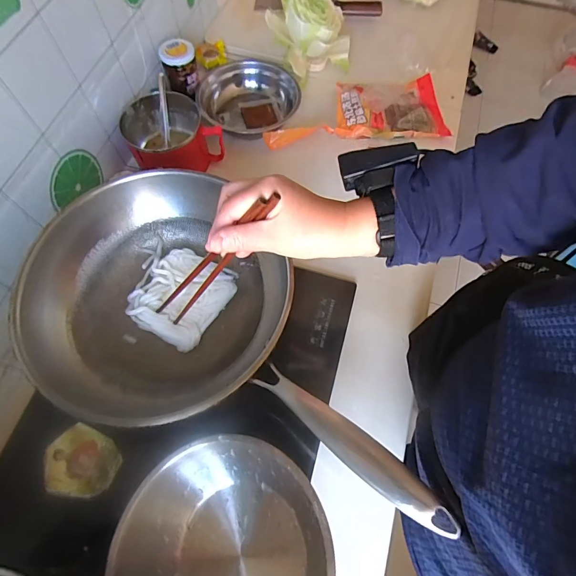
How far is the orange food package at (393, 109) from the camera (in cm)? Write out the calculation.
Endpoints: (335, 131), (449, 129)
Real size ≈ 23.1 cm
Size in the image = sqrt((449 - 335)^2 + (131 - 129)^2) = 114 px
Focal length ≈ 370 px
Depth = focal length * real size / size in the image = 370 * 23.1 / 114 = 75.0 cm
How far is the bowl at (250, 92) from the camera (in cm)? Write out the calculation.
Endpoints: (195, 98), (301, 98)
Real size ≈ 21.4 cm
Size in the image = 301 - 195 = 106 px
Depth = focal length * real size / size in the image = 370 * 21.4 / 106 = 74.7 cm
